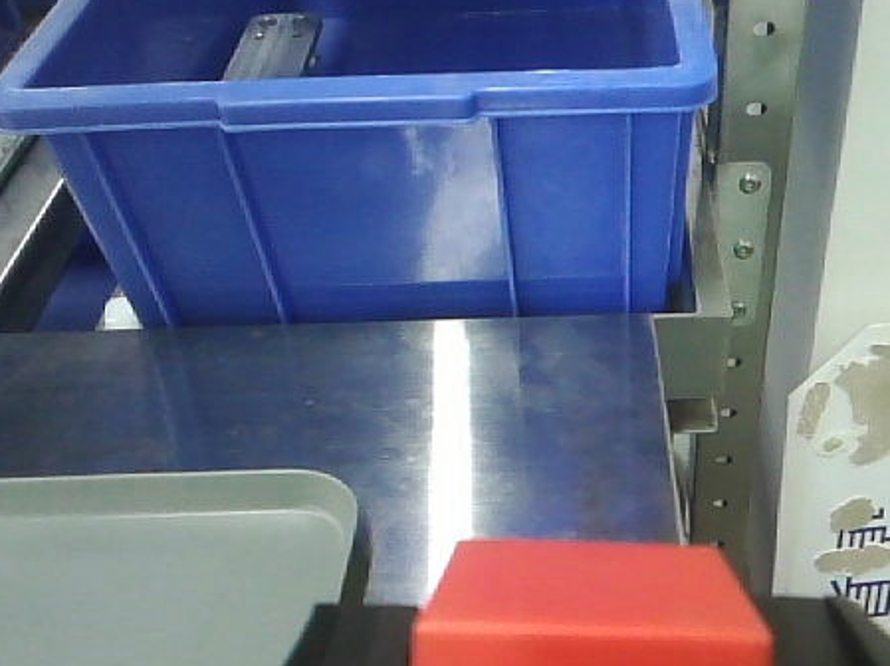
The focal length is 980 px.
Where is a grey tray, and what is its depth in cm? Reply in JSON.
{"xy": [127, 611], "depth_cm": 39.4}
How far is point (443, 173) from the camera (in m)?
0.504
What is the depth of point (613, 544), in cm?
11.5
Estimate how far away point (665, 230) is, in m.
0.539
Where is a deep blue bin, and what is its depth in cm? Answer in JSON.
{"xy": [480, 151], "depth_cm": 49.4}
